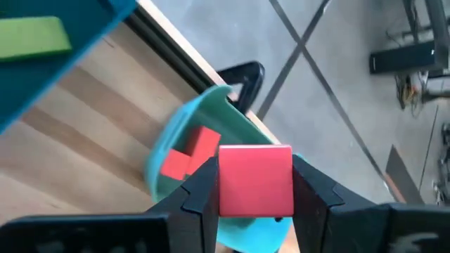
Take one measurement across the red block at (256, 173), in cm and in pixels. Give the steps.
Real size ≈ 2.8 cm
Endpoints: (256, 145), (256, 216)
Apparent size = 216 - 145 = 71 px
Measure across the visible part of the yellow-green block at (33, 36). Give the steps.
Real size ≈ 3.2 cm
Endpoints: (32, 18), (36, 56)
Apparent size = √((36 - 32)² + (56 - 18)²) = 38 px
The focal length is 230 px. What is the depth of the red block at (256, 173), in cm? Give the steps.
Distance from the camera = focal length · real size / apparent size = 230 · 2.8 / 71 = 9.1 cm
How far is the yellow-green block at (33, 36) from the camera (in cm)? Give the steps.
Distance from the camera = focal length · real size / apparent size = 230 · 3.2 / 38 = 19.4 cm
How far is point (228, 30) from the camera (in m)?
1.17
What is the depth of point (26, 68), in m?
0.20
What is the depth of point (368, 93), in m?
2.08
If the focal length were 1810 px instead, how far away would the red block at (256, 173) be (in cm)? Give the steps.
Distance from the camera = focal length · real size / apparent size = 1810 · 2.8 / 71 = 71.4 cm
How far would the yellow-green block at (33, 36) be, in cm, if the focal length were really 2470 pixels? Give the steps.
Distance from the camera = focal length · real size / apparent size = 2470 · 3.2 / 38 = 208.0 cm
